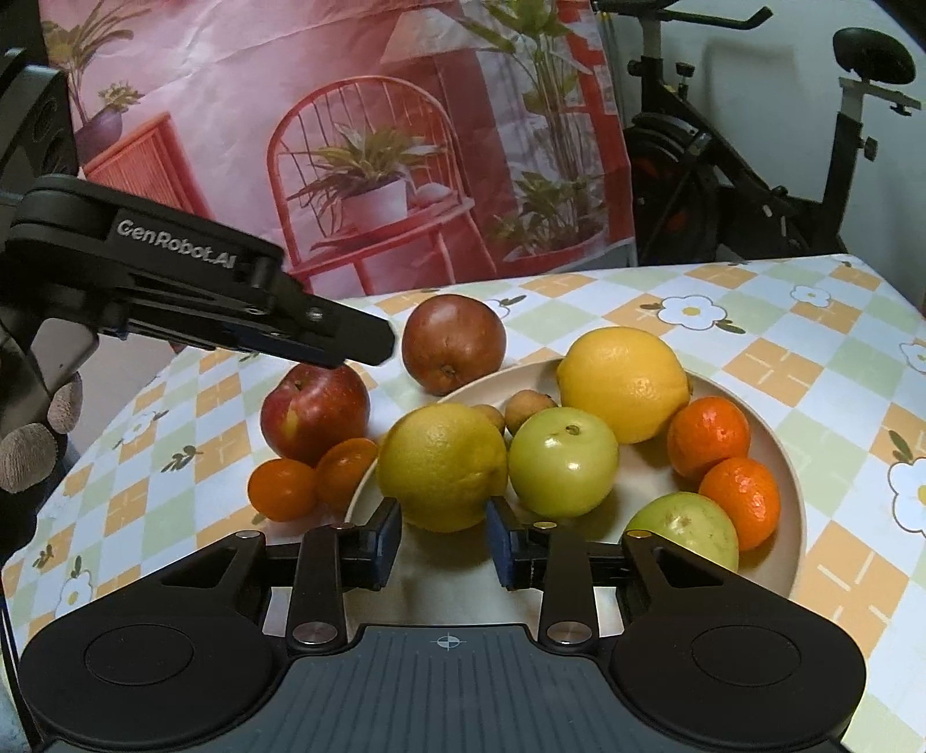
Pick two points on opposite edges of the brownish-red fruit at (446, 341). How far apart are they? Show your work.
Actual size ≈ 6.4 cm
Edge pixels: (403, 362), (498, 318)
Size in the image = √((498 − 403)² + (362 − 318)²) = 105 px
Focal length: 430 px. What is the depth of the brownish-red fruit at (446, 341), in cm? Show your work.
Distance = focal length × actual size / size in the image = 430 × 6.4 / 105 = 26.2 cm
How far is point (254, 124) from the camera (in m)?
0.633
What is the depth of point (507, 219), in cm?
95.5
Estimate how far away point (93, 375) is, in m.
0.934
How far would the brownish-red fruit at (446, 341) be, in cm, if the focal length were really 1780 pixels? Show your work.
Distance = focal length × actual size / size in the image = 1780 × 6.4 / 105 = 108.5 cm
